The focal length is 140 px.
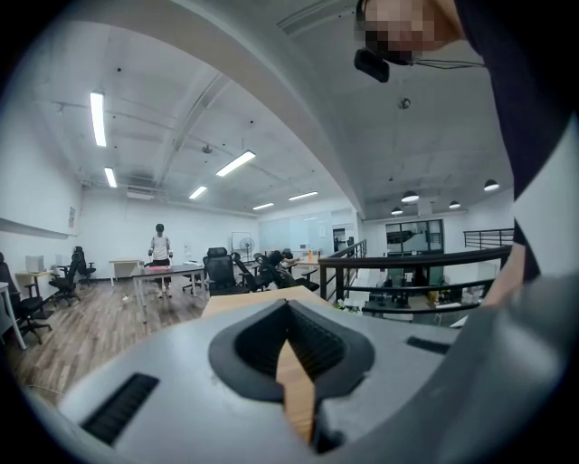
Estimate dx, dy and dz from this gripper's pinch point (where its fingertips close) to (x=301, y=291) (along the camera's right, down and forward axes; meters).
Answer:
(0.098, 0.461, 1.017)

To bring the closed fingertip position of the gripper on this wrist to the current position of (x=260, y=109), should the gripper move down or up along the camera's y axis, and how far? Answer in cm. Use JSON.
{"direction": "up", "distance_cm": 230.3}

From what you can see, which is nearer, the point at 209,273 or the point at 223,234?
the point at 209,273

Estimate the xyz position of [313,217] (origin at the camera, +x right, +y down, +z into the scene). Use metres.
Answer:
(1.037, -0.617, 5.818)

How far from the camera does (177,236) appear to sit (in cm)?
409.2

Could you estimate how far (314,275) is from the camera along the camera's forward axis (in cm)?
434.5

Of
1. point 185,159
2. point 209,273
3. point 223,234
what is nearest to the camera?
point 209,273

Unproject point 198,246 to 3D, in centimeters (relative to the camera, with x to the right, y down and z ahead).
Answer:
(-348.9, 56.7, 466.5)

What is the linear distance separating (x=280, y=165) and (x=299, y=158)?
67.7 cm

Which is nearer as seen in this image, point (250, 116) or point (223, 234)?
point (250, 116)

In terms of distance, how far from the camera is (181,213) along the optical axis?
421.9 cm

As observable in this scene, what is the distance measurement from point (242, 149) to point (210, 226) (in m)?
3.368

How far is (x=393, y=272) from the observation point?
6566mm

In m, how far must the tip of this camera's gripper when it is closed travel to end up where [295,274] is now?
3.495

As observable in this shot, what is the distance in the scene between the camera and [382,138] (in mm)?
2652

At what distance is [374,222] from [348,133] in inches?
188.32

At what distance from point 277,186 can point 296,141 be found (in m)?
2.560

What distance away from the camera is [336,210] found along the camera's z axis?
570.1 centimetres

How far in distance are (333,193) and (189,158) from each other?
212.66 inches

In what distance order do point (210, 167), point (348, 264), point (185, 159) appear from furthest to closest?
point (210, 167) → point (185, 159) → point (348, 264)

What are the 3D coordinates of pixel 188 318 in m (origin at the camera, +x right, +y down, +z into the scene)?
(-1.673, 1.434, 1.733)

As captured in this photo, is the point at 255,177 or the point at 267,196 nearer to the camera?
the point at 255,177

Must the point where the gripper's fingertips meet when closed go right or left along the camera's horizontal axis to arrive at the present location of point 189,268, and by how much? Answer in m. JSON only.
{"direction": "left", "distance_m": 1.782}

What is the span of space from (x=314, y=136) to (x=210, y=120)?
232.4 cm

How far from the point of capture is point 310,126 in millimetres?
990

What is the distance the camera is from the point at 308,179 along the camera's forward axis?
16.507 feet

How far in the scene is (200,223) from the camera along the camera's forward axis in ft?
15.625
